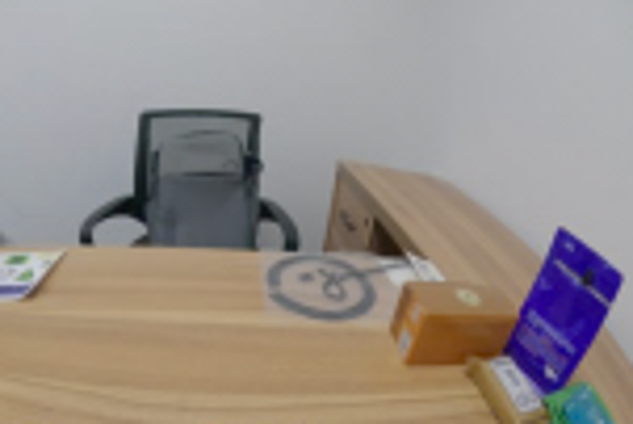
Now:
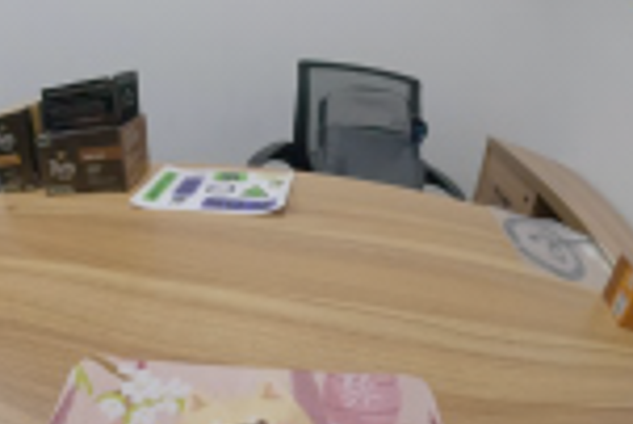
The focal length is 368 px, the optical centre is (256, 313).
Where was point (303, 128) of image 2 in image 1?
[144, 178]
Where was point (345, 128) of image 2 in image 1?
[177, 176]
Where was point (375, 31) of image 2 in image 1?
[228, 68]
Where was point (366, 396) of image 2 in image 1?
out of view
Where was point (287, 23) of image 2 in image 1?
[142, 70]
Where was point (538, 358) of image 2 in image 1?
[218, 423]
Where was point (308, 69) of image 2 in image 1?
[148, 119]
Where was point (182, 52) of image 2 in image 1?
[49, 109]
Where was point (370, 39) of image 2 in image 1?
[223, 77]
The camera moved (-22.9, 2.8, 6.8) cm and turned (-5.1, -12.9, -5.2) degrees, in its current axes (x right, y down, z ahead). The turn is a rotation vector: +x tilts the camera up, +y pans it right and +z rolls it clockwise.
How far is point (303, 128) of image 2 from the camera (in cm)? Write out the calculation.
Same point in image 1: (144, 178)
Lens distortion: too large to triangulate
Estimated depth ~ 107.0 cm
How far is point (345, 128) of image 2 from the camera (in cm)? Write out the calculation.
Same point in image 1: (177, 176)
Lens distortion: too large to triangulate
Estimated depth ~ 95.6 cm
